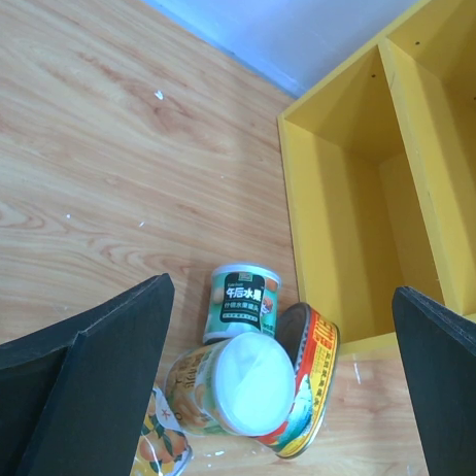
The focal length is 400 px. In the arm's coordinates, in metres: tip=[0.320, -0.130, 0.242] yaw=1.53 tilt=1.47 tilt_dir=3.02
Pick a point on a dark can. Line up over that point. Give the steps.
Dark can: at (308, 336)
Spot straight below the gripper: (78, 386)
Offset right in the image ≈ 0.173 m
Offset up in the image ≈ 0.066 m
Image right, in the arm's axes = (cos(yaw), sin(yaw)) = (cos(1.53), sin(1.53)) = (0.041, 0.999)
Image up, in the arm's axes = (-sin(yaw), cos(yaw)) = (-0.999, 0.041)
Move = offset right × image right + offset up × image up = 0.173 × (0.041, 0.999) + 0.066 × (-0.999, 0.041) = (-0.059, 0.176) m
Target = tip + move = (0.320, -0.130) + (-0.059, 0.176) = (0.261, 0.046) m
Length of the move = √((-0.059)² + 0.176²) = 0.186 m
Already lined up (within 0.02 m)? 0.186 ≥ 0.02, so no
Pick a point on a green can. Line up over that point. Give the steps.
Green can: at (243, 289)
Spot straight below the gripper: (78, 386)
Offset right in the image ≈ 0.097 m
Offset up in the image ≈ 0.092 m
Image right, in the arm's axes = (cos(yaw), sin(yaw)) = (cos(1.53), sin(1.53)) = (0.041, 0.999)
Image up, in the arm's axes = (-sin(yaw), cos(yaw)) = (-0.999, 0.041)
Move = offset right × image right + offset up × image up = 0.097 × (0.041, 0.999) + 0.092 × (-0.999, 0.041) = (-0.088, 0.101) m
Target = tip + move = (0.320, -0.130) + (-0.088, 0.101) = (0.232, -0.029) m
Length of the move = √((-0.088)² + 0.101²) = 0.134 m
Already lined up (within 0.02 m)? 0.134 ≥ 0.02, so no
